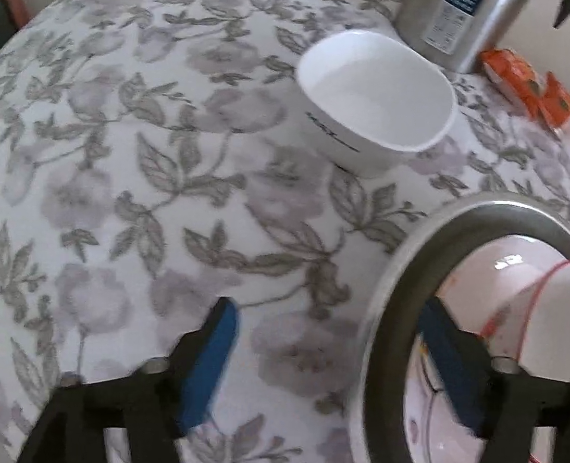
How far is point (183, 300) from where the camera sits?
0.645 ft

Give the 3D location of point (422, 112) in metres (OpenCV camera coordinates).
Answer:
(0.104, -0.092, 0.219)

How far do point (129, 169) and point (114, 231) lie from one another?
50 mm

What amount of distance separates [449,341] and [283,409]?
13.3 centimetres

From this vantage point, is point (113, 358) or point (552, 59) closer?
point (113, 358)

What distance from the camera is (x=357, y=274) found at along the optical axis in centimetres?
21.0

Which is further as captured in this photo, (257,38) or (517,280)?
(257,38)

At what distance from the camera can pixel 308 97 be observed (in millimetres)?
183

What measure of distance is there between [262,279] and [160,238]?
0.076 m

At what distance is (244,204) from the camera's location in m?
0.221

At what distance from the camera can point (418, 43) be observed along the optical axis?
0.290 metres

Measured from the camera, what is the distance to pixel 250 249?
21.1 cm

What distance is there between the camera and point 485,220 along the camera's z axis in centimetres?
16.3

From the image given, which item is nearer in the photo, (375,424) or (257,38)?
(375,424)

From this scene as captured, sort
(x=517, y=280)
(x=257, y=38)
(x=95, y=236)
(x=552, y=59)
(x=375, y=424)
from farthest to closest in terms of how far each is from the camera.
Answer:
(x=552, y=59) > (x=257, y=38) > (x=95, y=236) > (x=517, y=280) > (x=375, y=424)

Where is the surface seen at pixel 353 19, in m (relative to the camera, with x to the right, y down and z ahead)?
(0.073, -0.251, 0.310)

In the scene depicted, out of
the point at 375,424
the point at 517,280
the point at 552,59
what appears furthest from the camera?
the point at 552,59

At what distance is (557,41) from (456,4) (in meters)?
0.255

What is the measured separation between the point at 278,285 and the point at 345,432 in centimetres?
10.7

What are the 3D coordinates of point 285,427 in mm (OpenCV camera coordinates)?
(-3, 123, 174)

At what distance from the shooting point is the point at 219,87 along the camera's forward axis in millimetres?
255

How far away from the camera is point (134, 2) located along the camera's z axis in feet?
0.985

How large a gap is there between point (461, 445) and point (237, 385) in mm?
144
